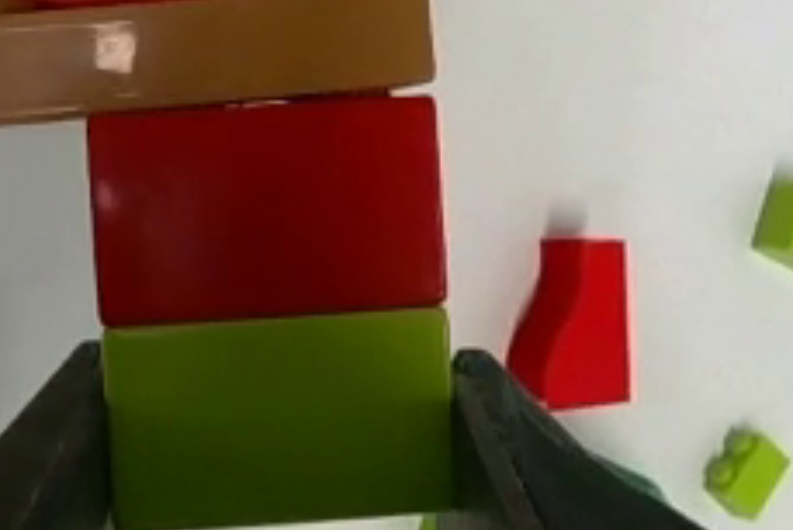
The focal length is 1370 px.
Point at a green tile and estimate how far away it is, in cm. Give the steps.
Pixel: (264, 420)
Endpoints: (273, 318), (288, 522)
Span in the image = √((288 − 273)² + (522 − 318)²) = 205 px
True span ≈ 2.1 cm
Distance from the camera = focal length × true span / span in the image = 1370 × 2.1 / 205 = 14.0 cm
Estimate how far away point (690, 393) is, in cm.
28.8
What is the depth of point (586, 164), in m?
0.277
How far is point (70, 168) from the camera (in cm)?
23.3
